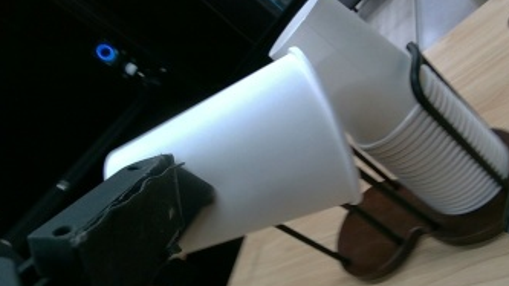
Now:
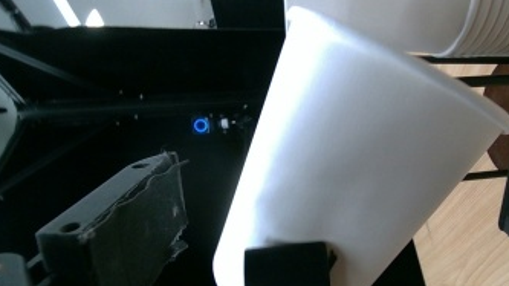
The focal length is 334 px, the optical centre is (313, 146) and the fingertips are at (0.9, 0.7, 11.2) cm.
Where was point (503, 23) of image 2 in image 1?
[405, 154]
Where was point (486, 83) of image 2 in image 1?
[372, 184]
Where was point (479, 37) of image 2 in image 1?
[387, 151]
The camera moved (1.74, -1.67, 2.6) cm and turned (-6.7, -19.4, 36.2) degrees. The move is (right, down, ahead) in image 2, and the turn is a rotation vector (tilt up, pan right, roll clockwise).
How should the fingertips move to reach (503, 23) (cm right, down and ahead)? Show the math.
Match in image 1: (405, 154)
Lens distortion: small
Without the rotation = (405, 154) rotated by (6.7, 19.4, -36.2) degrees = (509, 10)
Parallax in y = 10 - 23 = -13 px
Pixels from centre = 10 - 146 = -136 px
Depth = (focal length * move down - pixels from centre * move ahead) / parallax = (334 * (-1.67) - (-136) * 2.6) / (-13) = (-557.78 - (-353.6)) / (-13) = -204.18 / (-13) = 15.7 cm
Right of the camera = (x - centre x) * depth / focal length = (503 - 313) * 15.7 / 334 = 8.9 cm
Down from the camera = (y - centre y) * depth / focal length = (23 - 146) * 15.7 / 334 = -5.8 cm
From the fingertips = (right, down, depth) - fingertips = (8.9, -5.8, 15.7) - (0.9, 0.7, 11.2) = (8.0, -6.5, 4.5) cm
If I closed now, would that point be between the fingertips? no
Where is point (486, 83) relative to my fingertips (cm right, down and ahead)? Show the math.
Match in image 1: (372, 184)
Lens distortion: small
Without the rotation = (372, 184) rotated by (6.7, 19.4, -36.2) degrees = (494, 64)
Parallax in y = 64 - 83 = -19 px
Pixels from centre = 64 - 146 = -82 px
Depth = (focal length * move down - pixels from centre * move ahead) / parallax = (334 * (-1.67) - (-82) * 2.6) / (-19) = (-557.78 - (-213.2)) / (-19) = -344.58 / (-19) = 18.1 cm
Right of the camera = (x - centre x) * depth / focal length = (486 - 313) * 18.1 / 334 = 9.4 cm
Down from the camera = (y - centre y) * depth / focal length = (83 - 146) * 18.1 / 334 = -3.4 cm
From the fingertips = (right, down, depth) - fingertips = (9.4, -3.4, 18.1) - (0.9, 0.7, 11.2) = (8.5, -4.1, 6.9) cm
If I closed now, would that point be between the fingertips? no
